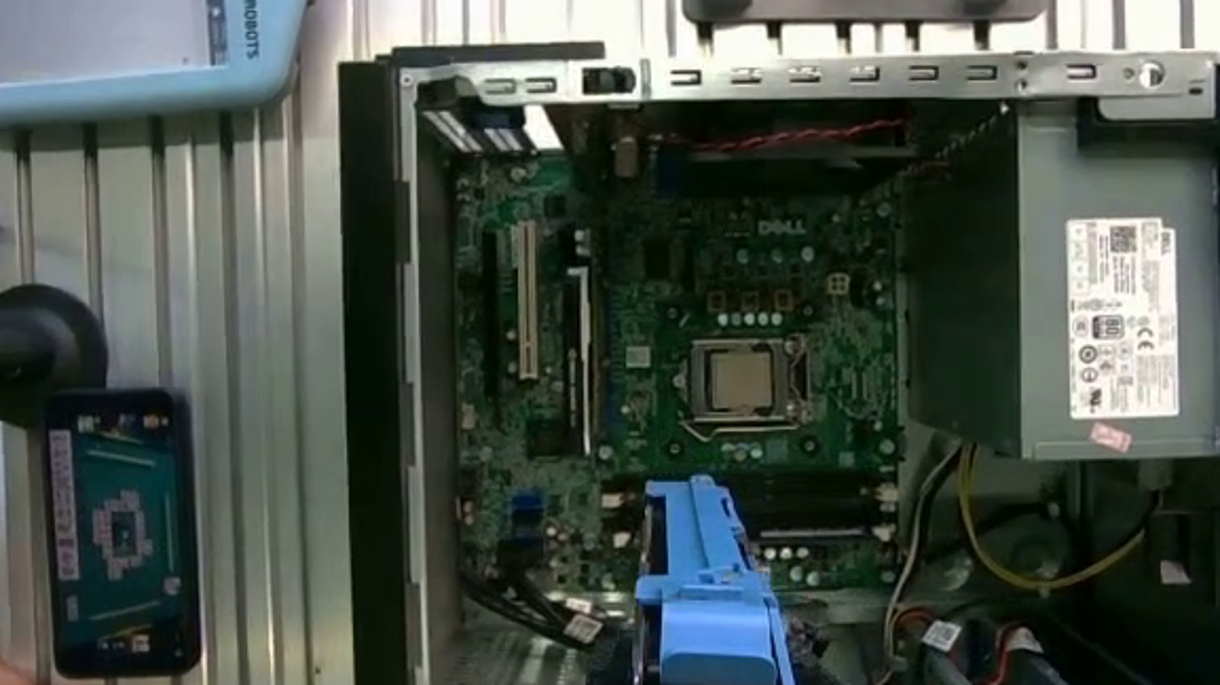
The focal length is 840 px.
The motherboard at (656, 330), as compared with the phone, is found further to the right in the image.
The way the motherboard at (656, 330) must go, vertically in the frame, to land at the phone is down.
